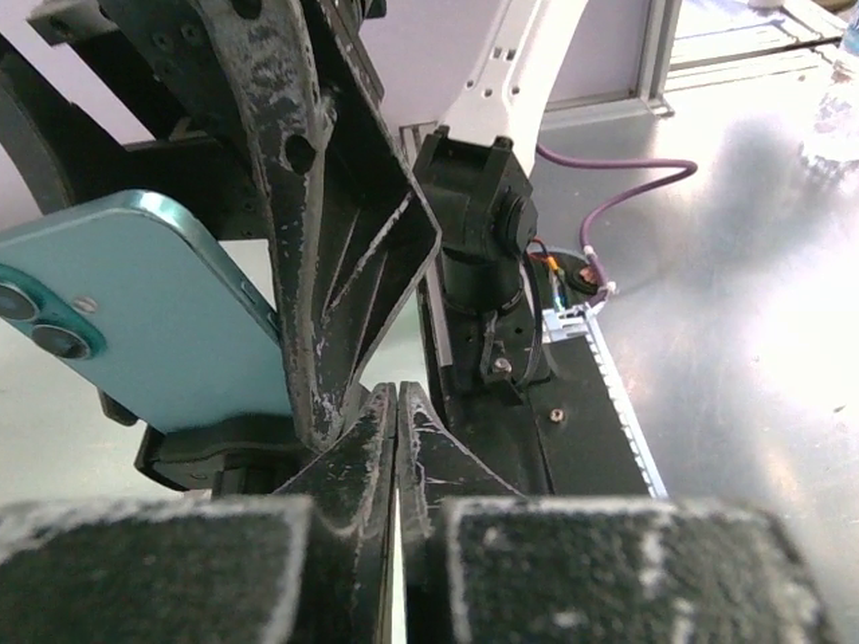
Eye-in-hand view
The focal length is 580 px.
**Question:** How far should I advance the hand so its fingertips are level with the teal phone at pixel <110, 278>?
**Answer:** around 0.014 meters

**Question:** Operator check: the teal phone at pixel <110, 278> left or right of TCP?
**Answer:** left

